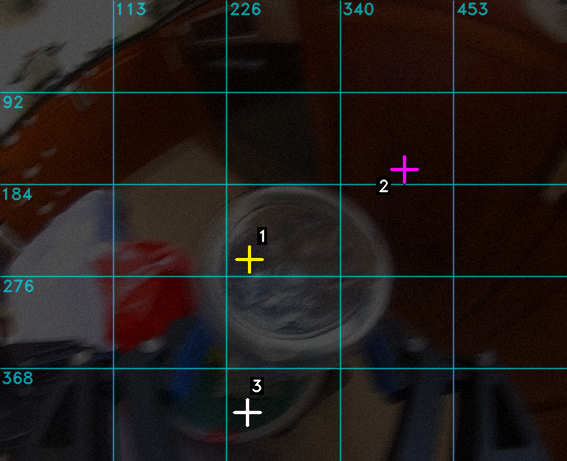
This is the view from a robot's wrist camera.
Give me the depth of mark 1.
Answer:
3.2 in
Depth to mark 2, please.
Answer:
11.8 in
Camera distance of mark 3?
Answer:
13.4 in
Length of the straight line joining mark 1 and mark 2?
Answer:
11.3 in
